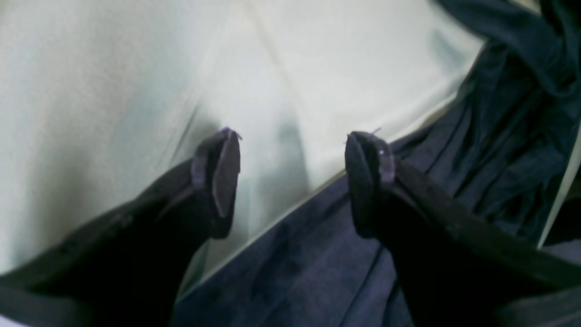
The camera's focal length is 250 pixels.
- Would you say the T-shirt at 499,158 lies more than 6 inches from where the camera is? (yes/no)
- yes
- Which is the more distant of the point at 231,266 and the point at 353,84?
- the point at 353,84
- Which one is farther, camera-wise: the point at 146,151 or the point at 358,66?
- the point at 358,66
- Where along the depth axis is the point at 318,212, counting from the camera?
- 7 inches
- Kindly provide the distance between the T-shirt at 499,158 and the point at 240,132.
- 10 inches
- the point at 240,132 further than 8.5 inches from cam
(yes/no)
- no
- Is the point at 342,223 in excess of 14 inches from the lens? (yes/no)
- no
